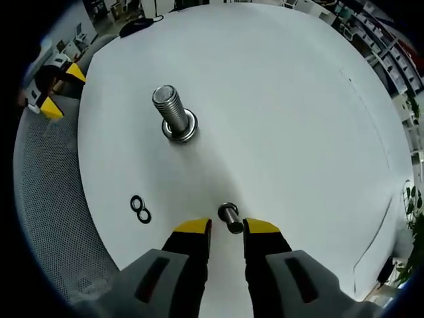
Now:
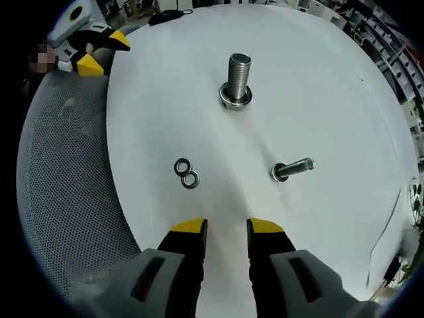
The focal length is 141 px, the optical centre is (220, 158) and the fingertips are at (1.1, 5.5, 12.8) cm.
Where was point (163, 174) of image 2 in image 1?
[123, 208]
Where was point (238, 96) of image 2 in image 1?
[181, 129]
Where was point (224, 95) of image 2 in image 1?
[168, 130]
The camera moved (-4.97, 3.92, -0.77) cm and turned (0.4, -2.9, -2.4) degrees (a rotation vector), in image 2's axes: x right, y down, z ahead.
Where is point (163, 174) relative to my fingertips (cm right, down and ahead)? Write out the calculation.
Same point in image 1: (123, 208)
Lens distortion: too large to triangulate
Depth: about 14.3 cm
Right of the camera: about -6.2 cm
Down from the camera: about 1.7 cm
Offset = (right, down, depth) - fingertips = (-6.2, 1.7, 14.3) - (1.1, 5.5, 12.8) = (-7.3, -3.8, 1.5) cm
Between the fingers? no
